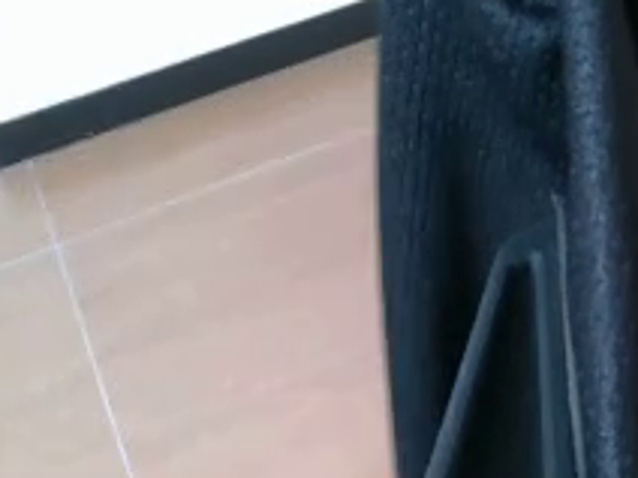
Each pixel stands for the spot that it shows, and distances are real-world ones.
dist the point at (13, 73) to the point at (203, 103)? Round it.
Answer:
approximately 1ft
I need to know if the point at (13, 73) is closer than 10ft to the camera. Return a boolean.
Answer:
true
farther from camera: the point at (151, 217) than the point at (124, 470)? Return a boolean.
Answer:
true
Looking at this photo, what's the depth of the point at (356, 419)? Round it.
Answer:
approximately 5ft
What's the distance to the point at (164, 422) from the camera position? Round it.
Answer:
approximately 5ft
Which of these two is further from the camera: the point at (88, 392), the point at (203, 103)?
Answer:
the point at (203, 103)
